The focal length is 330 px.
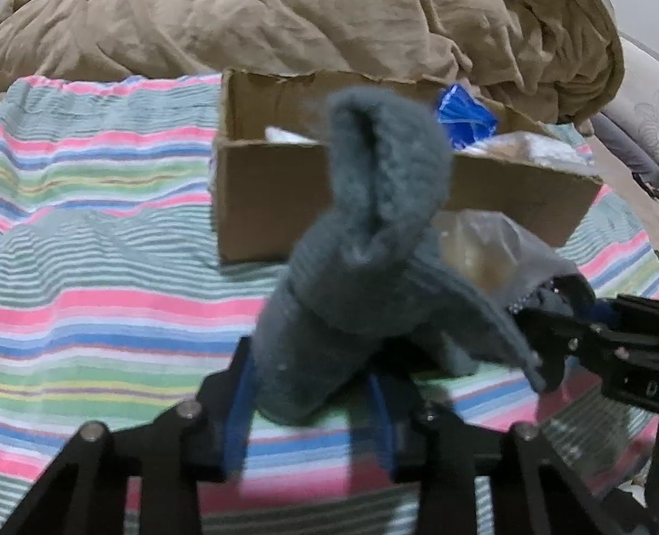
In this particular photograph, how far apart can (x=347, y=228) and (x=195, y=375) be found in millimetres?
93

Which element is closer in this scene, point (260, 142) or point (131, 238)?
point (260, 142)

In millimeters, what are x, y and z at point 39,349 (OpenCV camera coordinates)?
(-144, 42, 114)

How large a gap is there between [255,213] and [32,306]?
0.14m

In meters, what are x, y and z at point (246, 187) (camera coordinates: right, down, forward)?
(-0.032, -0.031, 0.124)

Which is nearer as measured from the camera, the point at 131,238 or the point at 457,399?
the point at 457,399

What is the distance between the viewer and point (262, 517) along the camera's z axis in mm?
89

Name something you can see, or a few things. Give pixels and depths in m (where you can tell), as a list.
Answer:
- cardboard box (275, 187): 0.128 m
- tan duvet (281, 9): 0.299 m
- clear plastic bag (491, 251)
- striped sheet (55, 241): 0.139 m

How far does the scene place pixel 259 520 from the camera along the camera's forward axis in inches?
3.49

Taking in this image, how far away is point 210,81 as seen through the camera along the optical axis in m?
0.27

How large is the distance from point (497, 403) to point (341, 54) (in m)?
0.37

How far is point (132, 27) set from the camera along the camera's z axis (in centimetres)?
27.0

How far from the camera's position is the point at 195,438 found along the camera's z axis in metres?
0.07

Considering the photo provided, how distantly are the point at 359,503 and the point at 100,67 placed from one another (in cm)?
46.8

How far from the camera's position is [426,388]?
130 millimetres

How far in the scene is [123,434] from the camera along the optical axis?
0.07 m

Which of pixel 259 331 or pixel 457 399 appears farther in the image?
pixel 457 399

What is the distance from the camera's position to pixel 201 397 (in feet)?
0.28
